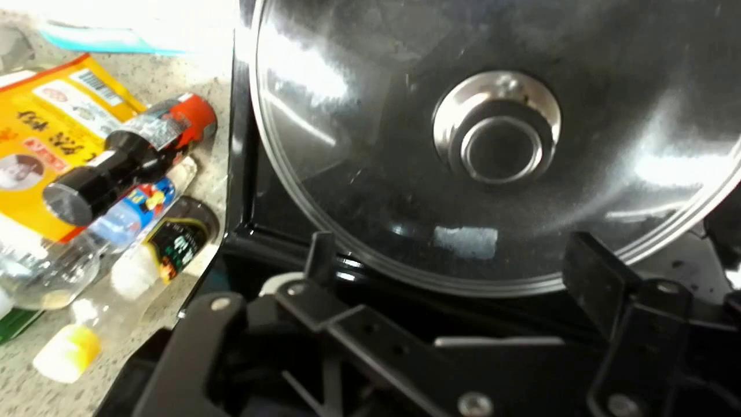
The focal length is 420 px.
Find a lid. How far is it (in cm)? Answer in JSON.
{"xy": [68, 354], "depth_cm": 31.6}
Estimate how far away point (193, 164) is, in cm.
42.7
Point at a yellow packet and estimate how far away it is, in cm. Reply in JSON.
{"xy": [68, 105], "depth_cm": 34.7}
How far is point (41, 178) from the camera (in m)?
0.307
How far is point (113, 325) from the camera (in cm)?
35.3
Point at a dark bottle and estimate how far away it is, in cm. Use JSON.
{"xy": [158, 136], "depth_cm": 32.7}
